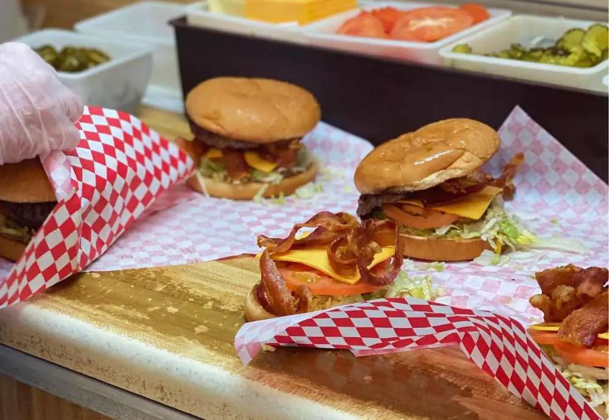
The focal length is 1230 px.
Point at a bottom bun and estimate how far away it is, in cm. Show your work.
Pixel: (251, 186)
Opposite edges: (194, 189), (316, 175)
Apparent size = sqrt((316 - 194)^2 + (189 - 175)^2) = 123 px
Physical size ≈ 11.0 cm
Distance = focal length * physical size / apparent size = 1230 * 11.0 / 123 = 110.0 cm
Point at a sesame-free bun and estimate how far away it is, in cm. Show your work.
Pixel: (427, 157)
Opposite edges: (354, 180), (497, 134)
Apparent size = sqrt((497 - 354)^2 + (180 - 134)^2) = 150 px
Physical size ≈ 11.7 cm
Distance = focal length * physical size / apparent size = 1230 * 11.7 / 150 = 95.9 cm
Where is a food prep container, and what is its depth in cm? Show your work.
Pixel: (106, 75)
Opposite edges: (27, 35), (144, 88)
Apparent size = sqrt((144 - 27)^2 + (88 - 35)^2) = 128 px
Physical size ≈ 13.0 cm
Distance = focal length * physical size / apparent size = 1230 * 13.0 / 128 = 124.9 cm
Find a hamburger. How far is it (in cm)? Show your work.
Pixel: (330, 268)
Opposite edges: (250, 290), (402, 255)
Apparent size = sqrt((402 - 250)^2 + (290 - 255)^2) = 156 px
Physical size ≈ 11.0 cm
Distance = focal length * physical size / apparent size = 1230 * 11.0 / 156 = 86.7 cm
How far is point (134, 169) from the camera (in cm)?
100.0
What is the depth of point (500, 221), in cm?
98.2
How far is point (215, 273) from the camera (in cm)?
95.6
